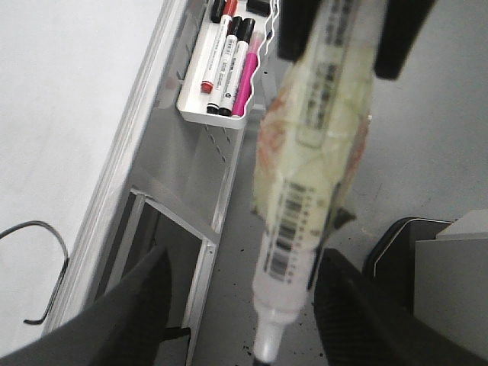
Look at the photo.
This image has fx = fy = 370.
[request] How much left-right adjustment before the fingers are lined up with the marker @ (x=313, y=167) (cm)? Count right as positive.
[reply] 1.6
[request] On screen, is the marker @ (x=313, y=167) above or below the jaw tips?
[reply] above
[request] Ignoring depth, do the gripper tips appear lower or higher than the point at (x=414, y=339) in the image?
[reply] higher
